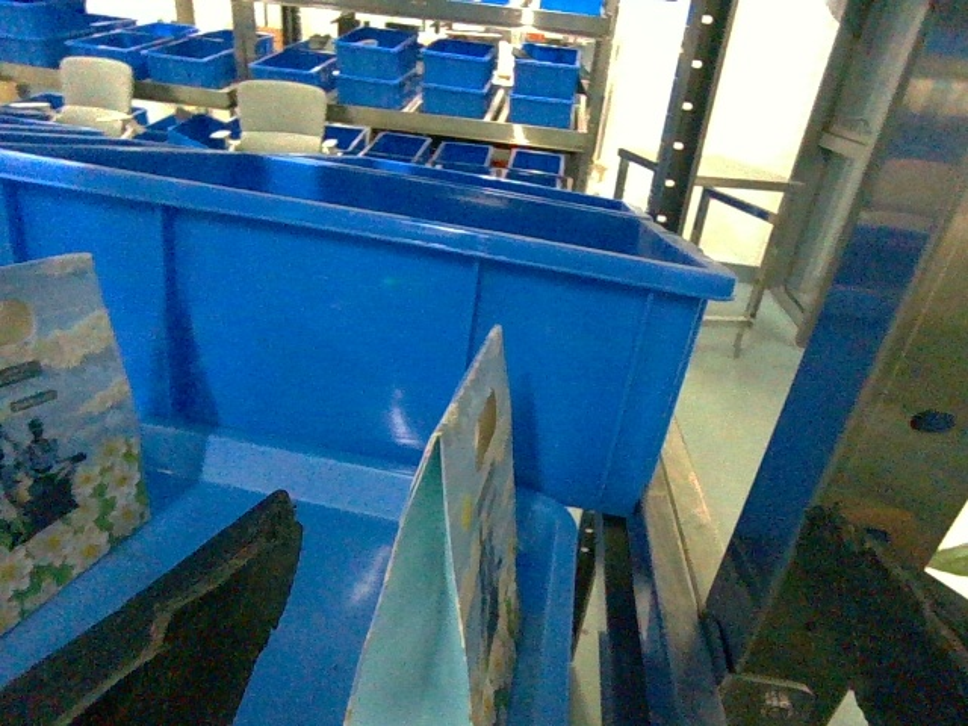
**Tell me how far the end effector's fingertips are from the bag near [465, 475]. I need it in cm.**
8.9 cm

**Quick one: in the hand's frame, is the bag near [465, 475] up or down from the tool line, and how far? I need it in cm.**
5.0 cm down

